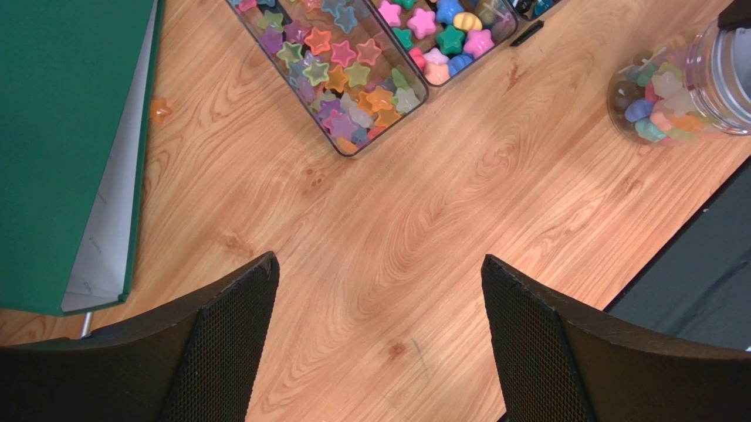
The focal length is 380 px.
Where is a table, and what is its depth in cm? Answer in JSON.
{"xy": [423, 211], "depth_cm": 33.6}
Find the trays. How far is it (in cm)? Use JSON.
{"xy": [290, 88], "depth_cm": 31.9}
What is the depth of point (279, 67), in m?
0.32
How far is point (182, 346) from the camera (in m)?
0.08
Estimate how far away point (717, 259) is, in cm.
33.9
